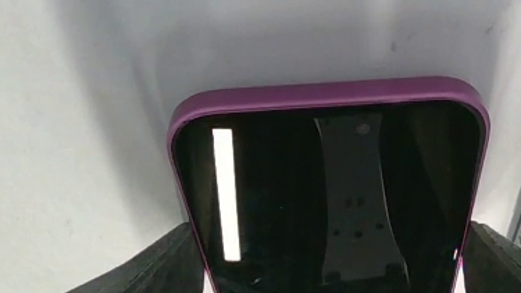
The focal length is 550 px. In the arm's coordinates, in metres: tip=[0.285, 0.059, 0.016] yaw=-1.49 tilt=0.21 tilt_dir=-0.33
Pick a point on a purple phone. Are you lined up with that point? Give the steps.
Purple phone: pixel (328, 195)
Going straight down, the gripper lands at: (335, 233)
Gap right in the image ≈ -0.002 m
Gap up in the image ≈ 0.018 m
Image right, in the arm's axes = (cos(yaw), sin(yaw)) = (cos(-1.49), sin(-1.49)) = (0.081, -0.997)
Image up, in the arm's axes = (-sin(yaw), cos(yaw)) = (0.997, 0.081)
Move = gap right * image right + gap up * image up = -0.002 * (0.081, -0.997) + 0.018 * (0.997, 0.081) = (0.018, 0.003) m
Goal = tip + move = (0.285, 0.059) + (0.018, 0.003) = (0.303, 0.062) m
Length of the move = sqrt(0.018^2 + 0.003^2) = 0.018 m
Lined up (within 0.02 m)? 0.018 < 0.02, so yes
